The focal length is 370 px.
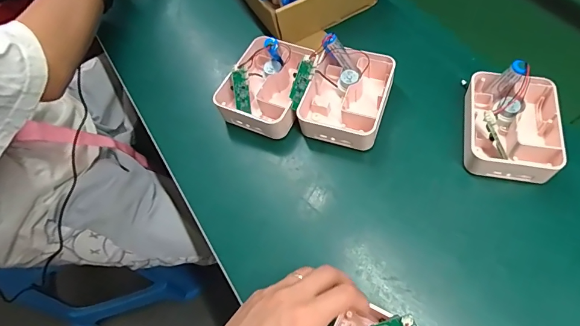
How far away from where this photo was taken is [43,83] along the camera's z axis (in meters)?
0.456

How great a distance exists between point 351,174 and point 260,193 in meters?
0.113

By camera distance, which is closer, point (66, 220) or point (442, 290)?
point (442, 290)

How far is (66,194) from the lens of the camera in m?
0.639

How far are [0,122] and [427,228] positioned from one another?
490 millimetres

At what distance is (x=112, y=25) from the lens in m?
0.610

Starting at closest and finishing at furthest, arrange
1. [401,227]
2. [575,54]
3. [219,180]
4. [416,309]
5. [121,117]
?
1. [416,309]
2. [401,227]
3. [219,180]
4. [575,54]
5. [121,117]

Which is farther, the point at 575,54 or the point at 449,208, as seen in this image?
the point at 575,54

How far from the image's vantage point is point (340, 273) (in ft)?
1.093

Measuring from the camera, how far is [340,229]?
0.413 meters

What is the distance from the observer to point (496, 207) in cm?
38.5

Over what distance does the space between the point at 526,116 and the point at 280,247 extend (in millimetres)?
344

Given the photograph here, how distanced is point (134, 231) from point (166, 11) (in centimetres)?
38.8

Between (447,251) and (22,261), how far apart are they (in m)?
0.649

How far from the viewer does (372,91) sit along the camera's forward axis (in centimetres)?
48.6

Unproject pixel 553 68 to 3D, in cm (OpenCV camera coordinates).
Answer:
(42.1, -14.9, 53.3)

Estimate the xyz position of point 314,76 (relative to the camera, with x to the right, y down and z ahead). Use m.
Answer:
(0.033, -0.110, 0.464)

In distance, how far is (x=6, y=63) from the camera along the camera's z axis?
16.69 inches

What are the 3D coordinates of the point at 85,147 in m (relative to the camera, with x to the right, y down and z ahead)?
(-0.352, -0.028, 0.692)

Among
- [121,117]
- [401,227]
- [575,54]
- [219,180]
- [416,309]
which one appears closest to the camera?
[416,309]

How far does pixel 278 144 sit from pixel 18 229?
429mm

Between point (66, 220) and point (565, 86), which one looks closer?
point (565, 86)

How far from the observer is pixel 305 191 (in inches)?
17.24
